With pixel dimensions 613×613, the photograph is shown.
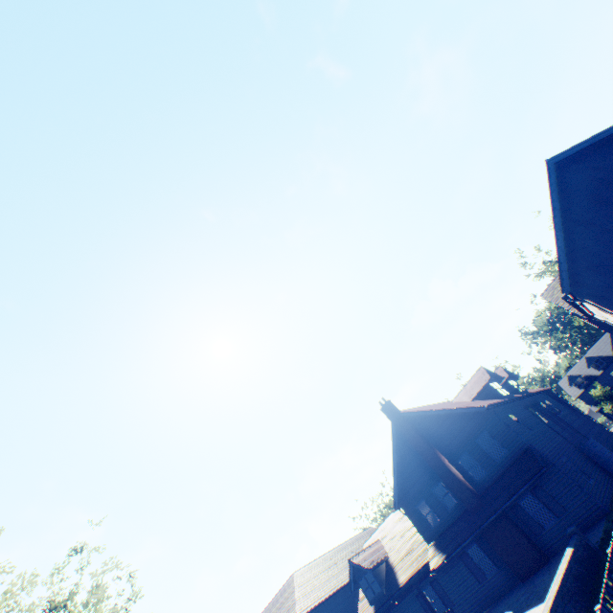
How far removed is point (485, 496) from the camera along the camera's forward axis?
62.4 feet

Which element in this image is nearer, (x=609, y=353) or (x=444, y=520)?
(x=444, y=520)

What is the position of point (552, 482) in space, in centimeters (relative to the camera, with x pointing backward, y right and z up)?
(-1705, 1366, -978)

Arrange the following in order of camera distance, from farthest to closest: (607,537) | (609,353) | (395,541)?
(609,353) → (395,541) → (607,537)

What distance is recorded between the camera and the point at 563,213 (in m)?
15.3

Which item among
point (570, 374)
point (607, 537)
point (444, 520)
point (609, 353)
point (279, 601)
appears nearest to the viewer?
point (607, 537)

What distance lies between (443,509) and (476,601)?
493 centimetres

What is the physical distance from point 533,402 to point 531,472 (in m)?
11.6

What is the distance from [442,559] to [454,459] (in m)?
6.08

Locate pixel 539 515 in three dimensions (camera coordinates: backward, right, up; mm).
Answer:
(-17500, 13316, -11949)

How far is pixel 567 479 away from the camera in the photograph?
16609 millimetres

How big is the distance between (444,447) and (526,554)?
6.39 metres

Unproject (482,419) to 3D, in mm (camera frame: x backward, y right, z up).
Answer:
(-19938, 11433, -7321)

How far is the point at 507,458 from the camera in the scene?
18703 millimetres

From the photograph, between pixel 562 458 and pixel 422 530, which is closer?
pixel 562 458

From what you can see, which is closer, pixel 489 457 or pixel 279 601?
pixel 489 457

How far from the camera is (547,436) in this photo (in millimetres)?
20781

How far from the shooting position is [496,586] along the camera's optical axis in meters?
18.3

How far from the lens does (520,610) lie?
1370 cm

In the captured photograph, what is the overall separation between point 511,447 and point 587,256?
11727mm

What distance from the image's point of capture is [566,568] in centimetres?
1045

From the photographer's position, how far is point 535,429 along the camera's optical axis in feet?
68.5

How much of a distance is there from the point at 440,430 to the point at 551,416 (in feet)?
36.5
